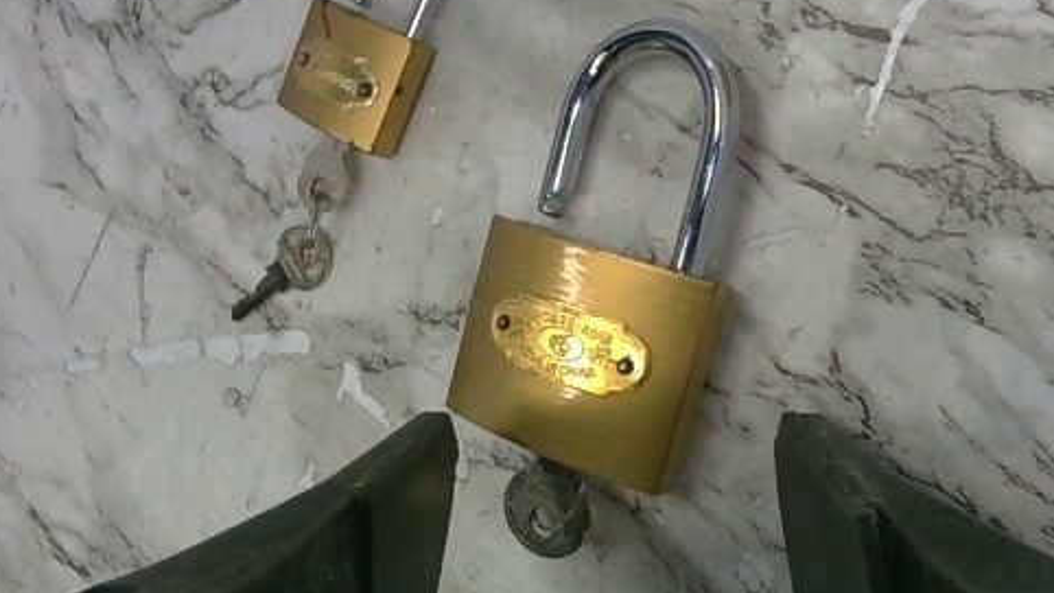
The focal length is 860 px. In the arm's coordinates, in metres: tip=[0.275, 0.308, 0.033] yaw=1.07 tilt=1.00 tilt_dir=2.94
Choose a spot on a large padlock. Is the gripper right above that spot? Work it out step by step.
Large padlock: at (589, 351)
Going straight down, the gripper lands at: (624, 425)
Gap right in the picture ≈ -0.006 m
Gap up in the picture ≈ 0.014 m
Picture right, in the arm's axes = (cos(yaw), sin(yaw)) = (cos(1.07), sin(1.07)) = (0.480, 0.877)
Picture up, in the arm's axes = (-sin(yaw), cos(yaw)) = (-0.877, 0.480)
Move = gap right × picture right + gap up × picture up = -0.006 × (0.480, 0.877) + 0.014 × (-0.877, 0.480) = (-0.015, 0.001) m
New position = tip + move = (0.275, 0.308) + (-0.015, 0.001) = (0.260, 0.309) m
Length of the move = √((-0.015)² + 0.001²) = 0.015 m
Lined up (within 0.02 m)? 0.015 < 0.02, so yes
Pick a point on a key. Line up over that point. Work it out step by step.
Key: at (545, 502)
Going straight down, the gripper lands at: (624, 425)
Gap right in the picture ≈ -0.021 m
Gap up in the picture ≈ -0.015 m
Picture right, in the arm's axes = (cos(yaw), sin(yaw)) = (cos(1.07), sin(1.07)) = (0.480, 0.877)
Picture up, in the arm's axes = (-sin(yaw), cos(yaw)) = (-0.877, 0.480)
Move = gap right × picture right + gap up × picture up = -0.021 × (0.480, 0.877) + (-0.015) × (-0.877, 0.480) = (0.003, -0.026) m
New position = tip + move = (0.275, 0.308) + (0.003, -0.026) = (0.278, 0.282) m
Length of the move = √(0.003² + (-0.026)²) = 0.026 m
Lined up already (within 0.02 m)? 0.026 ≥ 0.02, so no
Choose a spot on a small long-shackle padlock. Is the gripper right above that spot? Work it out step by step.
Small long-shackle padlock: at (361, 75)
Going straight down, the gripper lands at: (624, 425)
Gap right in the picture ≈ -0.060 m
Gap up in the picture ≈ 0.072 m
Picture right, in the arm's axes = (cos(yaw), sin(yaw)) = (cos(1.07), sin(1.07)) = (0.480, 0.877)
Picture up, in the arm's axes = (-sin(yaw), cos(yaw)) = (-0.877, 0.480)
Move = gap right × picture right + gap up × picture up = -0.060 × (0.480, 0.877) + 0.072 × (-0.877, 0.480) = (-0.092, -0.018) m
New position = tip + move = (0.275, 0.308) + (-0.092, -0.018) = (0.183, 0.290) m
Length of the move = √((-0.092)² + (-0.018)²) = 0.094 m
Lined up (within 0.02 m)? 0.094 ≥ 0.02, so no
